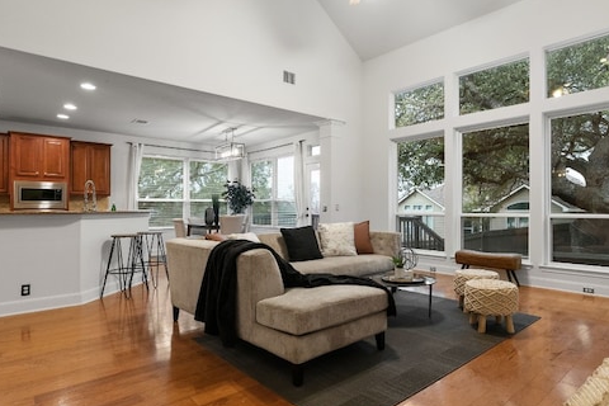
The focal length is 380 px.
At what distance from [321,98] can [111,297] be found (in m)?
4.20

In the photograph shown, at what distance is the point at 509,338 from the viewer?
2.91m

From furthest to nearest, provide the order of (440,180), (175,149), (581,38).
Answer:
(175,149) → (440,180) → (581,38)

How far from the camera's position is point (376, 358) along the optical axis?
2608 millimetres

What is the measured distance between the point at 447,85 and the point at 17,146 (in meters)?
7.00

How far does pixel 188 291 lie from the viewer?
3.33 meters

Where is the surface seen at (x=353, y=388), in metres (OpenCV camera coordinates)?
(0.29, 1.09, 2.18)

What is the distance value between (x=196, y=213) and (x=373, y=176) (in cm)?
466

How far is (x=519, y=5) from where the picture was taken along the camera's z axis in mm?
4811

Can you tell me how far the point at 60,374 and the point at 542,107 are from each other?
5.55 m

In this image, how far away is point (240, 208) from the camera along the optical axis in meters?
9.13

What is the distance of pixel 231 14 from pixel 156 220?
508 centimetres

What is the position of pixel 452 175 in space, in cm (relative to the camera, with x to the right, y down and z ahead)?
(227, -42, 556)

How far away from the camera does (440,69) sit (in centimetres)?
572

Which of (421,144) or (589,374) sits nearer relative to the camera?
(589,374)

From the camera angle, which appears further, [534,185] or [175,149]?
[175,149]

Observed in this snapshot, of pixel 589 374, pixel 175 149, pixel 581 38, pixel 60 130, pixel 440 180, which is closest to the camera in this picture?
pixel 589 374

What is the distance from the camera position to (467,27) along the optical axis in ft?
17.7

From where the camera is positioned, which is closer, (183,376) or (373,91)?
(183,376)

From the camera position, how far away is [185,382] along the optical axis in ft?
7.78

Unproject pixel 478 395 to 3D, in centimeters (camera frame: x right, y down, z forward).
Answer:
(100, 110, 206)

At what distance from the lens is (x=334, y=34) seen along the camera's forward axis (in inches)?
258

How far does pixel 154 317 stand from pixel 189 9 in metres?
3.72
